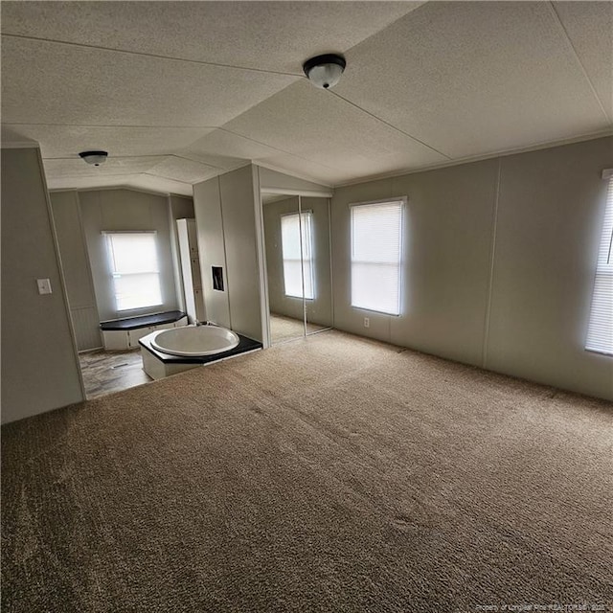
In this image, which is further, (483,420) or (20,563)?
(483,420)

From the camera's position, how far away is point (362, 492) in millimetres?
1889

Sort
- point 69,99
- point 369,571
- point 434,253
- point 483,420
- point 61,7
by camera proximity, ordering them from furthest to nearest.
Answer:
point 434,253
point 483,420
point 69,99
point 369,571
point 61,7

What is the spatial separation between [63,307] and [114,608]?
7.95 feet

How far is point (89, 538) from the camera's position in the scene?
1.65m

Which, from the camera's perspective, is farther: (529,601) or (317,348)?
(317,348)

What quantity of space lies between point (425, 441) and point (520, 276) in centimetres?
192

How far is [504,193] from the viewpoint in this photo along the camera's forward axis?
3.16 m

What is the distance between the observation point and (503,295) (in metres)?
3.31

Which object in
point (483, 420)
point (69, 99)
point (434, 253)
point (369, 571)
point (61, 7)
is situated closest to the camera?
point (61, 7)

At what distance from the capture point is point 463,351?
3.73m

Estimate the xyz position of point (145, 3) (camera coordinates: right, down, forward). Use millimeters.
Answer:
(-610, -1145, 1241)

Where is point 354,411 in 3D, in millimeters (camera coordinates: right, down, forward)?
(409, 887, 2779)

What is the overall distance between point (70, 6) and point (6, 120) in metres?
1.47

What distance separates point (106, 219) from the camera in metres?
5.76

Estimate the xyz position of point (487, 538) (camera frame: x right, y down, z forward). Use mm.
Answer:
(871, 1120, 1584)

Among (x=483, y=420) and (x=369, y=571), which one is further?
(x=483, y=420)

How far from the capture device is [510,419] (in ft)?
8.52

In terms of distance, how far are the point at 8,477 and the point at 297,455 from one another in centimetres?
187

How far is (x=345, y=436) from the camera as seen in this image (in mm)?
2434

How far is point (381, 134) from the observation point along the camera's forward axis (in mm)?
2934

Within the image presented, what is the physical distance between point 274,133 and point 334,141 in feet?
1.89

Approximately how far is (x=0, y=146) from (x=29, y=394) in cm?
202
